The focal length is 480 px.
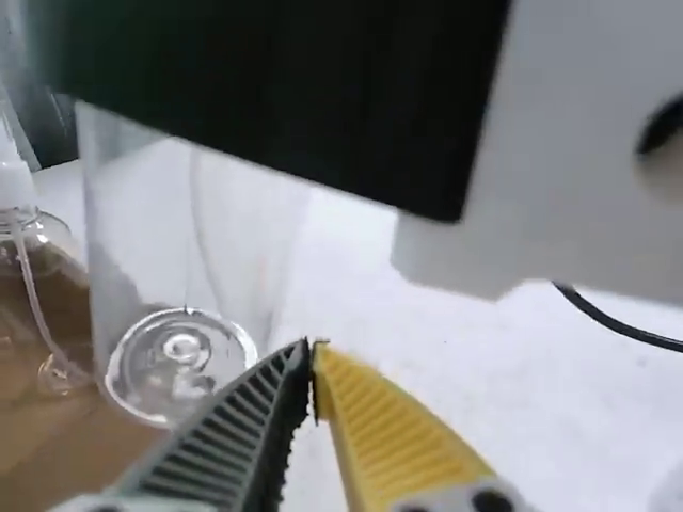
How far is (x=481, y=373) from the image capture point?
0.28m

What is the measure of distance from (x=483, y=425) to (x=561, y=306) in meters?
0.11

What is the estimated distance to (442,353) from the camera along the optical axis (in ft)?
0.95

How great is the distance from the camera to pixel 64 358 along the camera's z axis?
28.3 cm

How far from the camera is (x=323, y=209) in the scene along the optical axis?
42.0 cm

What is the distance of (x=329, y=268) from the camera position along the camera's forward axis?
0.36 metres

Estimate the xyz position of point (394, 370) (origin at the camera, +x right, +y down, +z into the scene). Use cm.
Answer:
(3.0, 6.5, 28.0)

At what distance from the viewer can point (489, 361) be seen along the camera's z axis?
0.938ft

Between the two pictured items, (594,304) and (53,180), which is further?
(53,180)

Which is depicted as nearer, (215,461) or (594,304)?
(215,461)

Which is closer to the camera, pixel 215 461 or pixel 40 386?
pixel 215 461

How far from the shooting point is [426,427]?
0.10 m

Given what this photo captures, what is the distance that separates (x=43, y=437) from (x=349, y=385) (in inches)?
8.17

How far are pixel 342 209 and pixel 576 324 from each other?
0.21 metres

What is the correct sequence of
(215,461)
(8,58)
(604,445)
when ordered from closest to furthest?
(215,461)
(604,445)
(8,58)

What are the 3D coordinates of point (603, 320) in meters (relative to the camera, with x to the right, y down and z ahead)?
(0.163, 0.039, 0.303)

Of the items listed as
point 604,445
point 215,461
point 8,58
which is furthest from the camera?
point 8,58

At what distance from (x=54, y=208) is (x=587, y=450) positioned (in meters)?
0.44

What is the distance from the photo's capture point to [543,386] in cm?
27.1

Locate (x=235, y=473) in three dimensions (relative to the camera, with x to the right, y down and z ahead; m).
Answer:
(-0.019, 0.038, 0.087)

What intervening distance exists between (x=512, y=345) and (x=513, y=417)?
0.172 feet

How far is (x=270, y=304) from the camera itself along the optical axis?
1.054 ft

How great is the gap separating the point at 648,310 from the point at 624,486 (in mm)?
130
